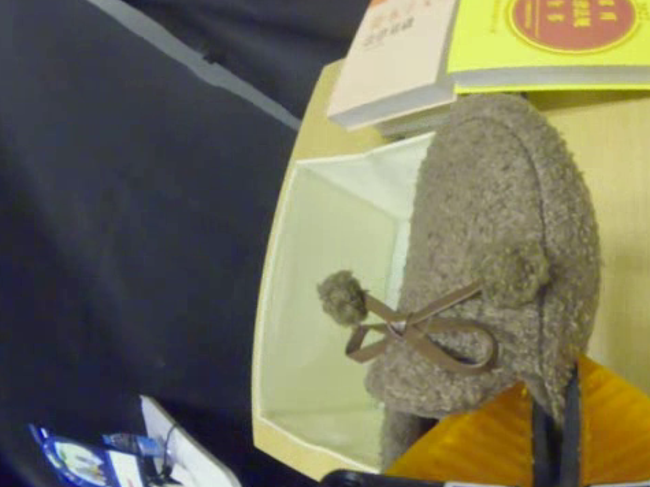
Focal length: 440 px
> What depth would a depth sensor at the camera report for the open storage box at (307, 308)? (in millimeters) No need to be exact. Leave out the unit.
425
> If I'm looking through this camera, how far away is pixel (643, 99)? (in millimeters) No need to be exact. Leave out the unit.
326
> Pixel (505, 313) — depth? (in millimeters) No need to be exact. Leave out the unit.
118
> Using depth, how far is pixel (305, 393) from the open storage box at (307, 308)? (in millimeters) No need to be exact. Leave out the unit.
97
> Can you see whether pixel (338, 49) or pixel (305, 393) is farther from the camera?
pixel (338, 49)
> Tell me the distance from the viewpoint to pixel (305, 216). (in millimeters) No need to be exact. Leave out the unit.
428
